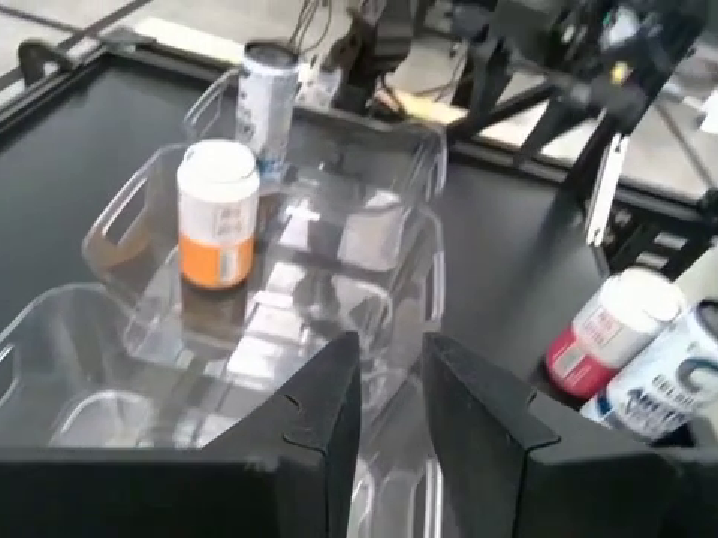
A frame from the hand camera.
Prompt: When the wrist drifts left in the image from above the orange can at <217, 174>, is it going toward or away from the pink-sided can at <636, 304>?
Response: Away from.

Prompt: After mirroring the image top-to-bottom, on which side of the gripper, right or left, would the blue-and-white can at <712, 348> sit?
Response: Right.

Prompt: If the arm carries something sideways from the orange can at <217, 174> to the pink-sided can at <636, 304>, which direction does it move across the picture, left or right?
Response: Right.

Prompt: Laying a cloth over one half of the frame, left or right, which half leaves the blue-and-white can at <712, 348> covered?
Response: Right.

